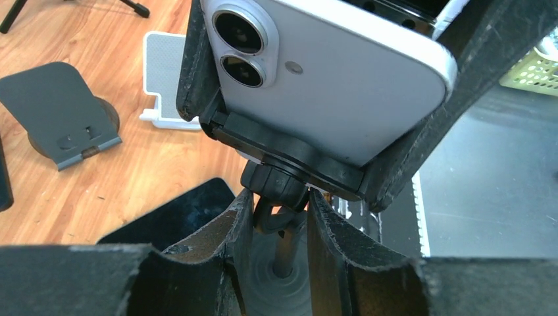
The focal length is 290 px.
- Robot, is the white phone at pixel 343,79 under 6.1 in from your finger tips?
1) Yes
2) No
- 1) Yes
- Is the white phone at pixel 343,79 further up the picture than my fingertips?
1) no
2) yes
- 2) yes
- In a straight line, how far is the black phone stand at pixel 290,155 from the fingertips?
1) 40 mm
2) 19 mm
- 1) 40 mm
